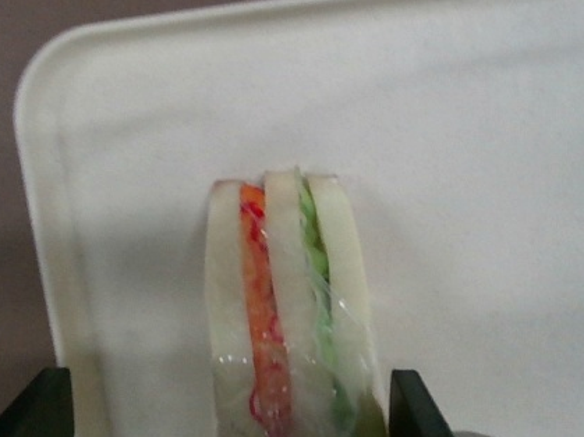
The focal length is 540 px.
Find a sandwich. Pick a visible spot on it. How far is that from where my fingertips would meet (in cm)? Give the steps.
Where the fingertips would meet: at (235, 377), depth ~ 16.3 cm
Sandwich: at (301, 427), depth ~ 13.9 cm
Forward = object depth - fingertip depth = 13.9 - 16.3 = -2.4 cm
Right of the fingertips ~ 1.9 cm
Down from the fingertips ~ 0.5 cm
Distance = sqrt(forward**2 + right**2 + down**2) = sqrt((-2.4)**2 + 1.9**2 + 0.5**2) = 3.1 cm
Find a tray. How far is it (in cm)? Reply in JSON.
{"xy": [515, 120], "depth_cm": 19.1}
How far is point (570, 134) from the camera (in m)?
0.19
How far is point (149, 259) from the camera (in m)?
0.21
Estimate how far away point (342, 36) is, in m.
0.19
